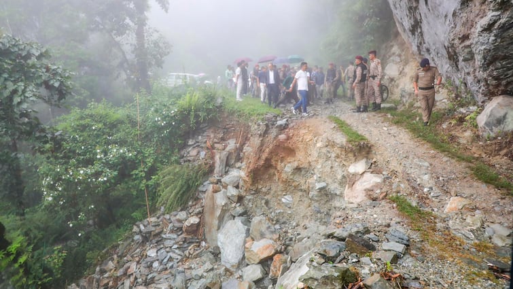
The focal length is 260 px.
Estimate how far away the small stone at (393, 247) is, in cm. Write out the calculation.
Endpoints: (381, 244), (405, 249)
Real span: about 34.0 cm
Span in pixels = sqrt((405 - 381)^2 + (249 - 244)^2) = 25 px
Distance = focal length * real span / span in pixels = 260 * 34.0 / 25 = 353.6 cm
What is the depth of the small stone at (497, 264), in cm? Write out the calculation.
Endpoints: (485, 261), (510, 267)
Real span: about 31.2 cm
Span in pixels = sqrt((510 - 485)^2 + (267 - 261)^2) = 26 px
Distance = focal length * real span / span in pixels = 260 * 31.2 / 26 = 312.0 cm
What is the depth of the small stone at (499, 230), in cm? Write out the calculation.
Endpoints: (489, 225), (510, 234)
Real span: about 32.5 cm
Span in pixels = sqrt((510 - 489)^2 + (234 - 225)^2) = 23 px
Distance = focal length * real span / span in pixels = 260 * 32.5 / 23 = 367.4 cm
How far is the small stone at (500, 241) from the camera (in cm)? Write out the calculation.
Endpoints: (491, 239), (511, 242)
Real span: about 28.3 cm
Span in pixels = sqrt((511 - 491)^2 + (242 - 239)^2) = 20 px
Distance = focal length * real span / span in pixels = 260 * 28.3 / 20 = 367.9 cm
